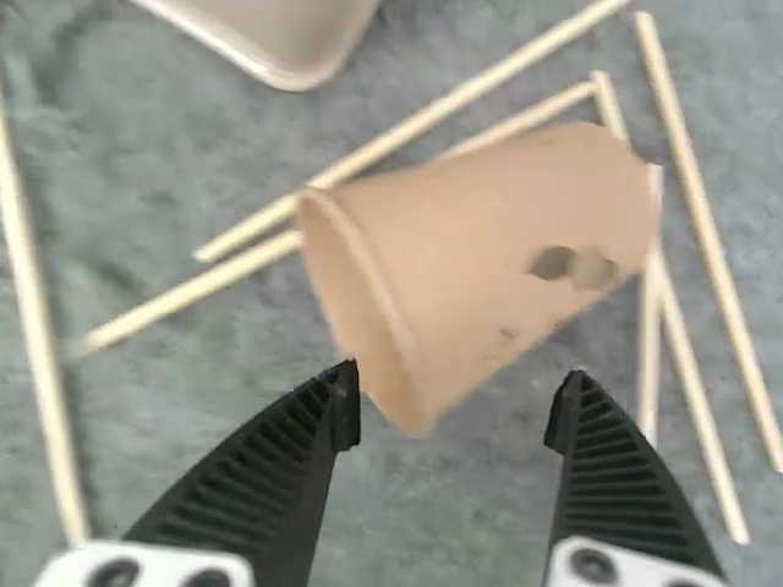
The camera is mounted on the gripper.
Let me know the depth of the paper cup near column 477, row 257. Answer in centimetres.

13.0 cm.

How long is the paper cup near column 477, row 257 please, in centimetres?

9.9 cm.

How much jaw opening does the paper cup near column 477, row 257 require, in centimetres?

5.7 cm.

